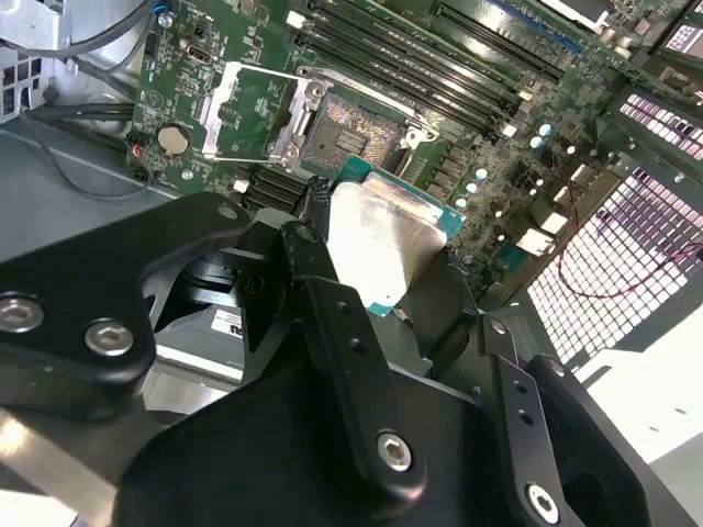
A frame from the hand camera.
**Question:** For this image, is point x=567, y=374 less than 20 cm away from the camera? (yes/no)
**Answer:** yes

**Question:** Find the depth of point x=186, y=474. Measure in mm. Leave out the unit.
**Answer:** 53

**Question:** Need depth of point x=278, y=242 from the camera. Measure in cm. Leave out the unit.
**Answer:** 11.2

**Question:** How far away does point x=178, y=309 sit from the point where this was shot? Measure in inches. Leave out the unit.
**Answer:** 3.9

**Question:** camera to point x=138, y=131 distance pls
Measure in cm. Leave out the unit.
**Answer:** 30.2

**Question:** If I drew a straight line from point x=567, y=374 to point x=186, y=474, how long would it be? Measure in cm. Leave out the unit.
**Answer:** 9.3

